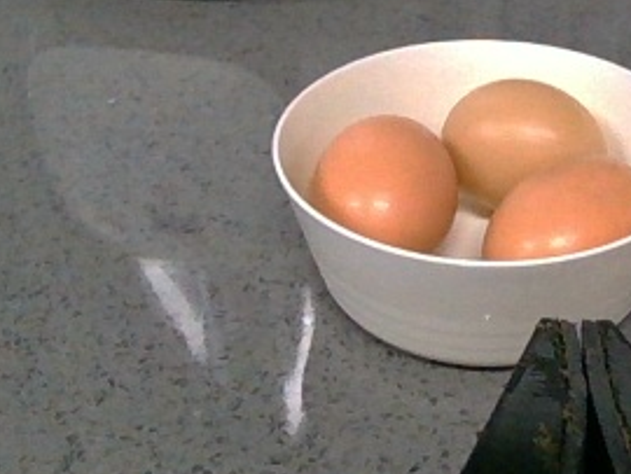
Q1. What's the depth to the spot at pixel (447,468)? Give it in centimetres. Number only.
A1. 22.1

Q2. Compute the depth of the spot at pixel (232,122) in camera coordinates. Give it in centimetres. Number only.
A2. 36.5

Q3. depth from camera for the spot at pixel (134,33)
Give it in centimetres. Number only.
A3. 43.8

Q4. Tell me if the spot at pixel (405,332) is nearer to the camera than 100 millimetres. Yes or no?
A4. No.

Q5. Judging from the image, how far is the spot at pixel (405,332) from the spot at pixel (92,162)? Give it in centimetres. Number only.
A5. 15.8

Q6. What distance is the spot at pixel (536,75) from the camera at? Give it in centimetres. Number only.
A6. 29.1

